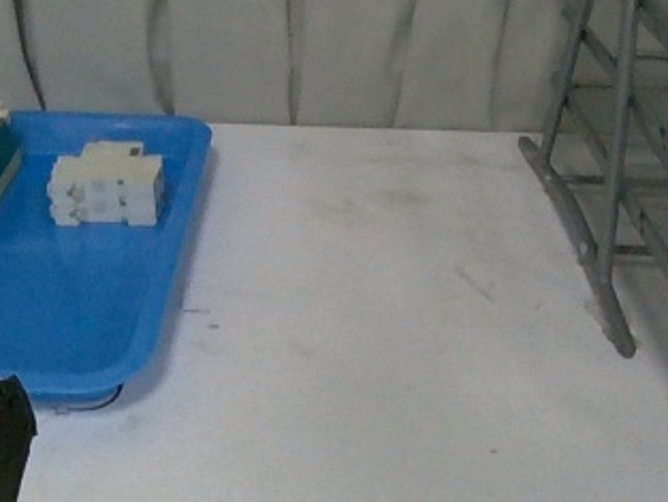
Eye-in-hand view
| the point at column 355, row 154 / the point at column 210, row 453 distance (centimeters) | 34.7 |
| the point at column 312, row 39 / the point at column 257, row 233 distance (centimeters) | 18.4 |
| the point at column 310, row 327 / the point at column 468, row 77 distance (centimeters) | 30.3 |
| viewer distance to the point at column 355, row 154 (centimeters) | 72.0 |
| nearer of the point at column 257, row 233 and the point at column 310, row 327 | point at column 310, row 327 |
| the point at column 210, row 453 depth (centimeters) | 43.7 |
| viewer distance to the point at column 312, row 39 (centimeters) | 69.3 |
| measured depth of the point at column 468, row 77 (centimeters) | 72.2 |
